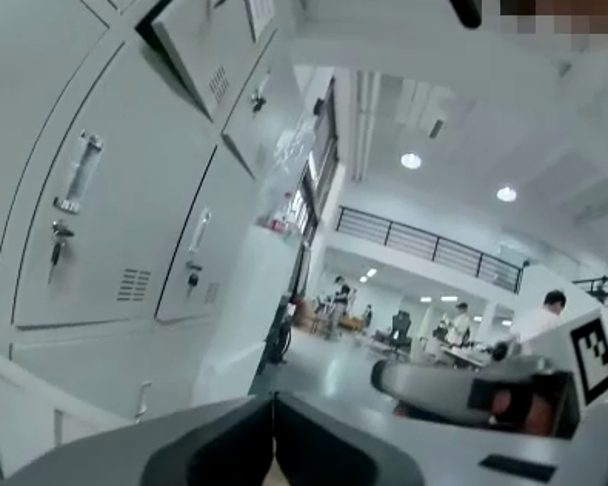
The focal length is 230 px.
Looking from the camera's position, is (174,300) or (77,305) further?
(174,300)

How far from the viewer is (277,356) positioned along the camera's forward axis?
2216 mm

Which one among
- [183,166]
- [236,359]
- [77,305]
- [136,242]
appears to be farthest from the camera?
[236,359]

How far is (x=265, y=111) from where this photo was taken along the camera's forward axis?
66.8 centimetres

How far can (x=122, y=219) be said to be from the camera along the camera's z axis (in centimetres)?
31.0

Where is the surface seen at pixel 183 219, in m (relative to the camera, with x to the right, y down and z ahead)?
(-0.256, -0.057, 0.461)

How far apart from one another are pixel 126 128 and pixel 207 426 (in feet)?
1.310

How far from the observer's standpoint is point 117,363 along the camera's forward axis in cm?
33.2

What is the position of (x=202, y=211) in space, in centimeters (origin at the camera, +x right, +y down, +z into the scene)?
(-23.5, -7.9, 51.2)

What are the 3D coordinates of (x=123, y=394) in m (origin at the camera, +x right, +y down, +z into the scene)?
(-0.391, 0.327, 0.348)

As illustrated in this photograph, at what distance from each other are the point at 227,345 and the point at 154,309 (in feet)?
1.231

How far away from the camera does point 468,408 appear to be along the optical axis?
108mm

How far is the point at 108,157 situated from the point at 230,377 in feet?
2.778

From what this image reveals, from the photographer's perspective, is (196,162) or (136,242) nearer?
(136,242)

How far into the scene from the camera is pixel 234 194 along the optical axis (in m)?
0.636

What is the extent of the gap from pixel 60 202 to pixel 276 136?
0.698m

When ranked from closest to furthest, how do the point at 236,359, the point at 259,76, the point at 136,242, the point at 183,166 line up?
the point at 136,242, the point at 183,166, the point at 259,76, the point at 236,359

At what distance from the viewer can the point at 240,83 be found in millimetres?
520

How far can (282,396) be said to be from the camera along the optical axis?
9.3cm

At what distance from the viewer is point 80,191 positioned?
0.231m

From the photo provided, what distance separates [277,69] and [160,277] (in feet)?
2.308

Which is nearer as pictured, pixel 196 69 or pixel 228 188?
pixel 196 69

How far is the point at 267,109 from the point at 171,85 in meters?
0.383
